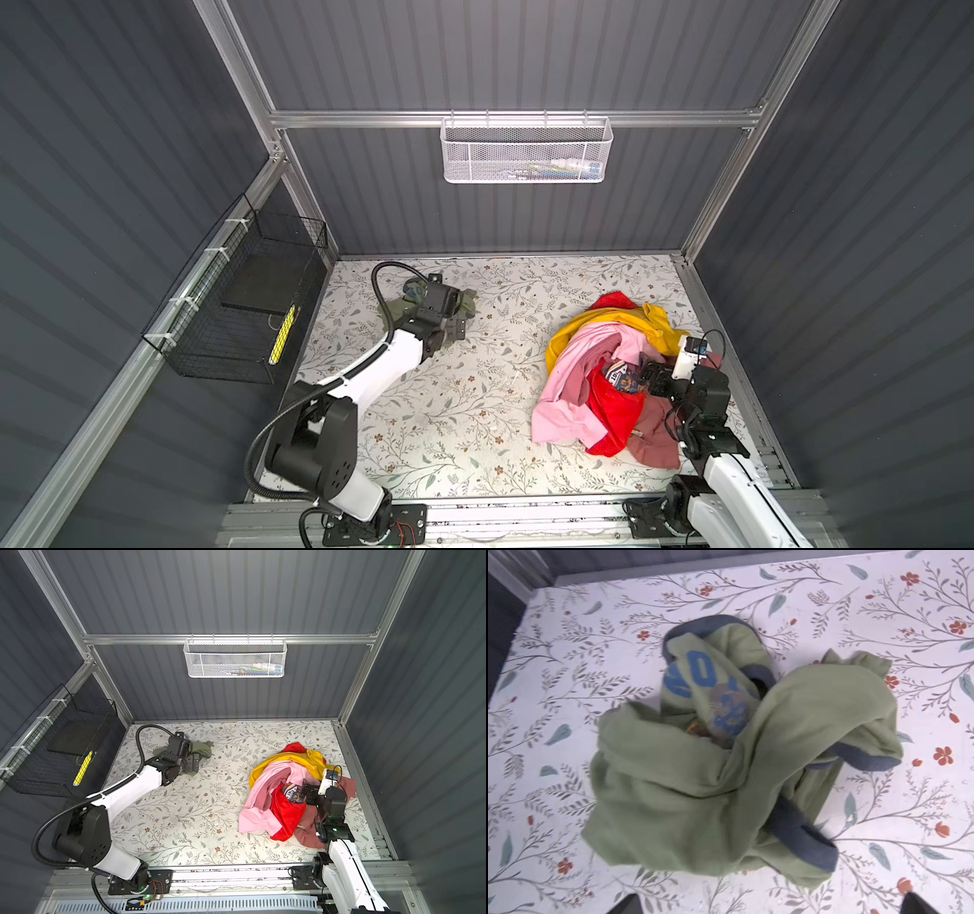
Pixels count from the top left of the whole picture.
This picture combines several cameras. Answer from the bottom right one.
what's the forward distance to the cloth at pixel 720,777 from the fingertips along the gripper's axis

Approx. 10.2 centimetres

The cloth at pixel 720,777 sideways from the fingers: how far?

3.4 centimetres to the left

